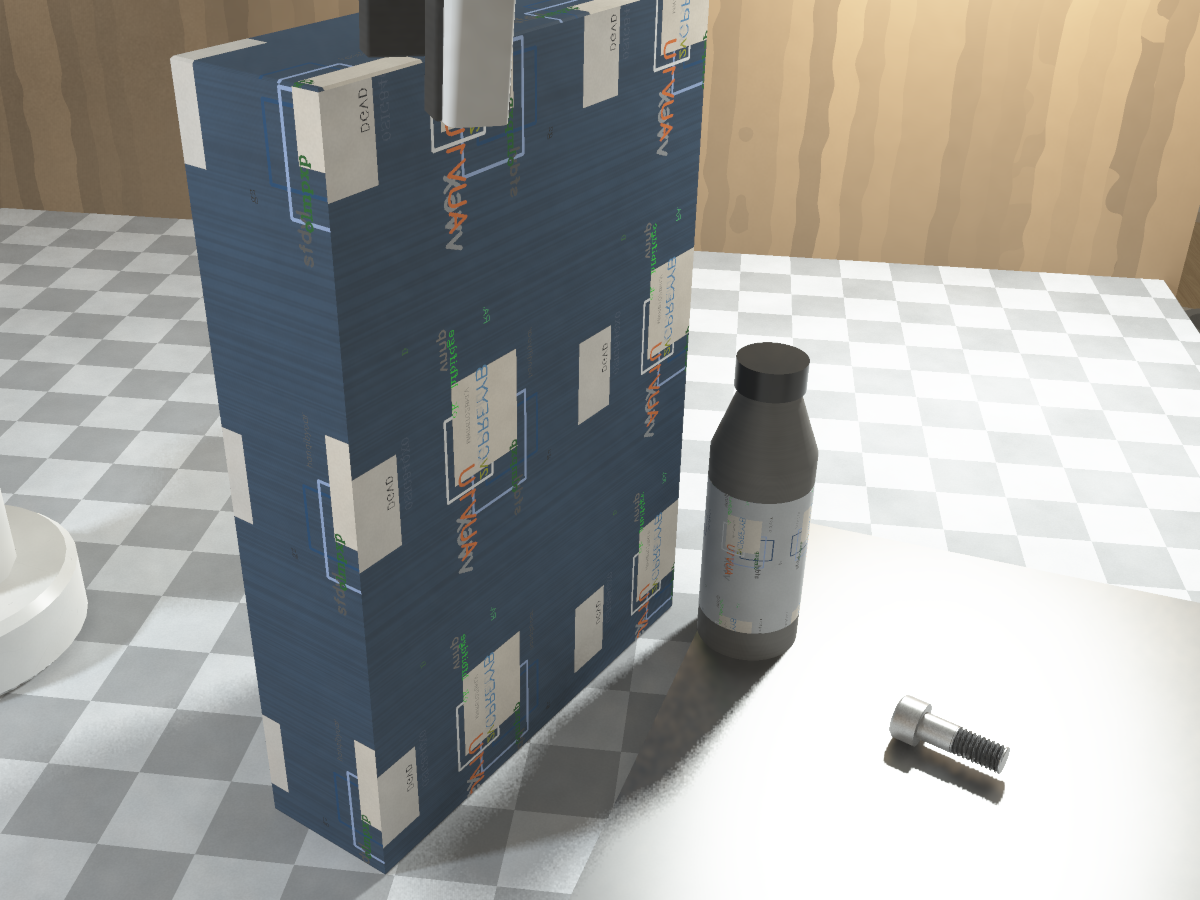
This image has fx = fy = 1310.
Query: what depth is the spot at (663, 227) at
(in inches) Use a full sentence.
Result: The depth of the spot at (663, 227) is 19.8 inches.
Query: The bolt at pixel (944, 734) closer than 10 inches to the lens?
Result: no
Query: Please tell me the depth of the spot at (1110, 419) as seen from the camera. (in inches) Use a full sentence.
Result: The picture puts the spot at (1110, 419) at a depth of 31.1 inches.
